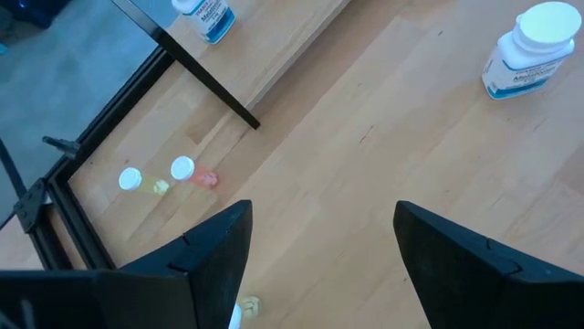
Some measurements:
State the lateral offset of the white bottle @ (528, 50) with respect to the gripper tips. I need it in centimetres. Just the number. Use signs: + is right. 18.2
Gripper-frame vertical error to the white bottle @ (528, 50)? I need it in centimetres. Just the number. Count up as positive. 6.3
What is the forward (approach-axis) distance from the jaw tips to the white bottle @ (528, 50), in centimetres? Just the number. 16.3
